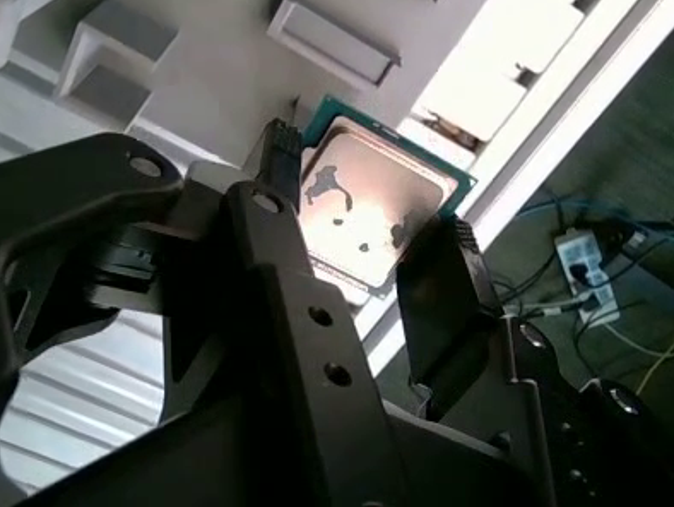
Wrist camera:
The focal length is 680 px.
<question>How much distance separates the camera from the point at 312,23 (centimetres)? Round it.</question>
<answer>29 centimetres</answer>
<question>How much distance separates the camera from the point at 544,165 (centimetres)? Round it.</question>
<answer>34 centimetres</answer>
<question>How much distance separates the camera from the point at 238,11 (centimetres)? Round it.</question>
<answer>29 centimetres</answer>
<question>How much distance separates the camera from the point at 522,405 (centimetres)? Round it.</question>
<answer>10 centimetres</answer>
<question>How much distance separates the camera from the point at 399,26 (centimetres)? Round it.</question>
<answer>30 centimetres</answer>
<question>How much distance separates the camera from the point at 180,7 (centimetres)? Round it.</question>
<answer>30 centimetres</answer>
